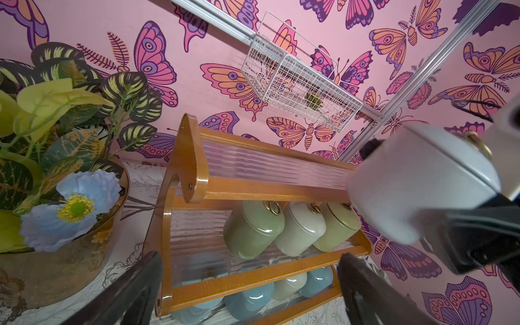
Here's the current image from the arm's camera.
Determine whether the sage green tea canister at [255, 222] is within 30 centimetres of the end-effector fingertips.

Yes.

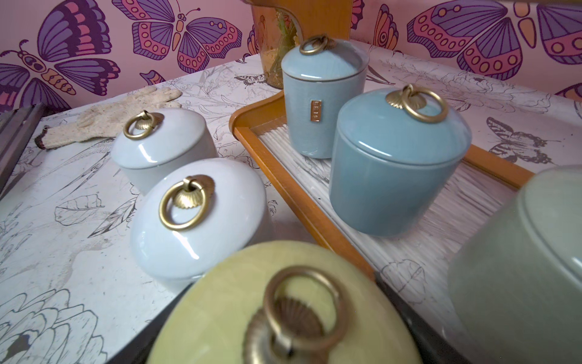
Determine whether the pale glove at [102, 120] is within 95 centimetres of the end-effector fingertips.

Yes.

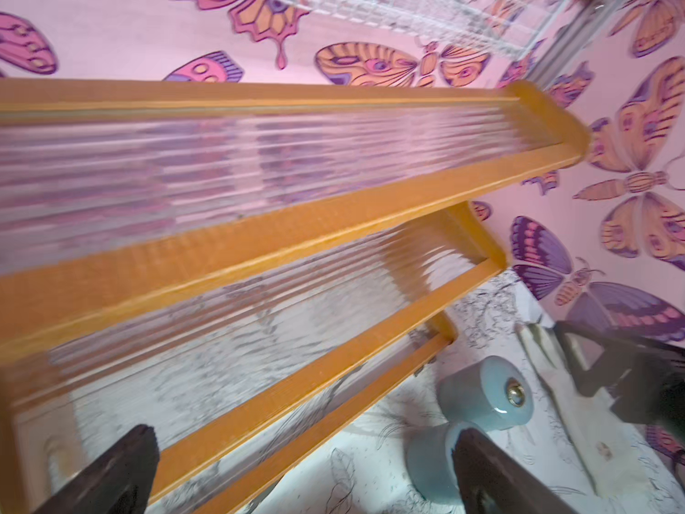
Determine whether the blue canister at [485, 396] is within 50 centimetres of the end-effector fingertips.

Yes.

